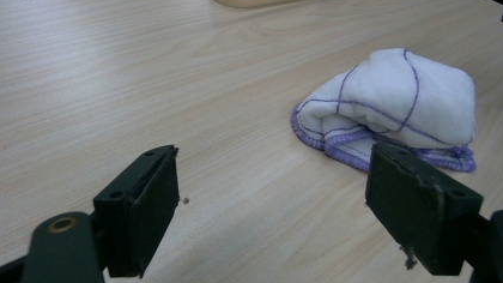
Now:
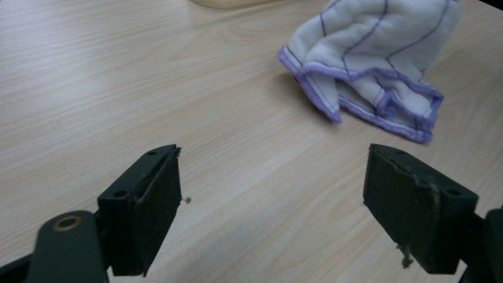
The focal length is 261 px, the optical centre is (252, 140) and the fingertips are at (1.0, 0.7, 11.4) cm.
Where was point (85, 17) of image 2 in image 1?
[111, 13]
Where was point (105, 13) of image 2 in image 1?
[129, 10]
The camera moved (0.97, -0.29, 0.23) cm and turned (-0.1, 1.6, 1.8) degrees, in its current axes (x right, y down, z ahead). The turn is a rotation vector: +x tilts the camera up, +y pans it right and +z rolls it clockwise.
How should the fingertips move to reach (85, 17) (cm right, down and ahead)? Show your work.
In image 1: (111, 13)
Lens distortion: small
Corrected for the turn = (111, 13) rotated by (0.1, -1.6, -1.8) degrees = (97, 15)
Disparity in x = 97 - 85 = 12 px
Pixels from centre = 97 - 252 = -155 px
Depth = (focal length * move right - pixels from centre * move ahead) / disparity = (261 * 0.97 - (-155) * 0.23) / 12 = (253.17 - (-35.65)) / 12 = 288.82 / 12 = 24.1 cm
Right of the camera ~ -15.6 cm
Down from the camera ~ -11.5 cm
Offset = (right, down, depth) - fingertips = (-15.6, -11.5, 24.1) - (1.0, 0.7, 11.4) = (-16.6, -12.2, 12.7) cm
Between the fingers? no
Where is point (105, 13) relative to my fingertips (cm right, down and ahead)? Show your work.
In image 1: (129, 10)
Lens distortion: small
Corrected for the turn = (129, 10) rotated by (0.1, -1.6, -1.8) degrees = (116, 12)
Disparity in x = 116 - 105 = 11 px
Pixels from centre = 116 - 252 = -136 px
Depth = (focal length * move right - pixels from centre * move ahead) / disparity = (261 * 0.97 - (-136) * 0.23) / 11 = (253.17 - (-31.28)) / 11 = 284.45 / 11 = 25.9 cm
Right of the camera ~ -14.8 cm
Down from the camera ~ -12.7 cm
Offset = (right, down, depth) - fingertips = (-14.8, -12.7, 25.9) - (1.0, 0.7, 11.4) = (-15.8, -13.4, 14.5) cm
Between the fingers? no
